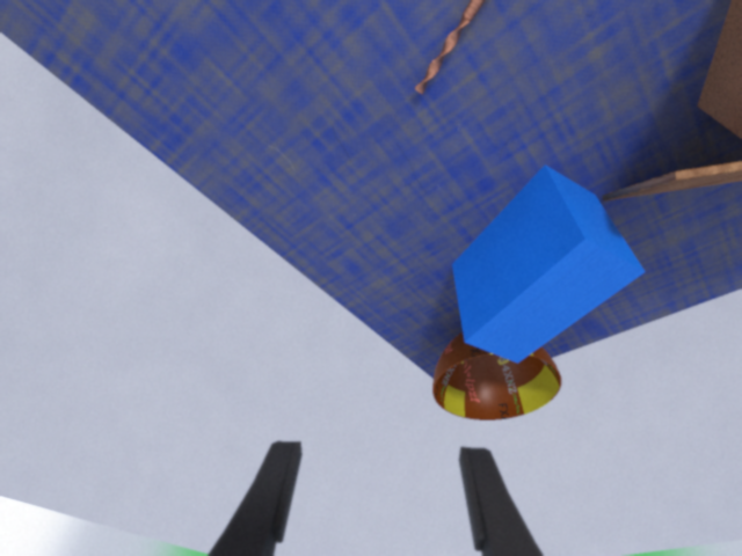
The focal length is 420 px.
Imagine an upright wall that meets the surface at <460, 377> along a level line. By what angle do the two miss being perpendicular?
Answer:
56°
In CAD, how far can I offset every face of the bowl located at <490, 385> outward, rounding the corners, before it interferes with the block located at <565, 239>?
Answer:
1.4 cm
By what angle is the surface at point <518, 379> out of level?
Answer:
61°
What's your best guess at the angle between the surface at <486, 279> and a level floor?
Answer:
90°
